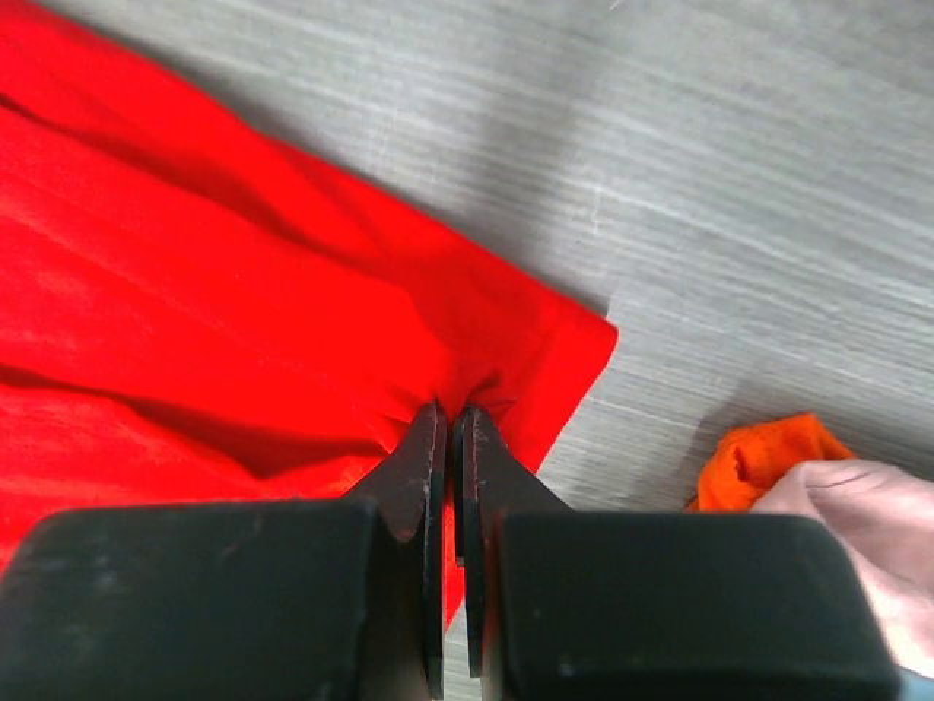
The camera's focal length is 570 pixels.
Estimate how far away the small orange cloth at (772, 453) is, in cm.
18.6
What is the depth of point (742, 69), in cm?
14.6
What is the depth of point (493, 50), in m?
0.147
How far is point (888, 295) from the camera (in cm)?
17.2
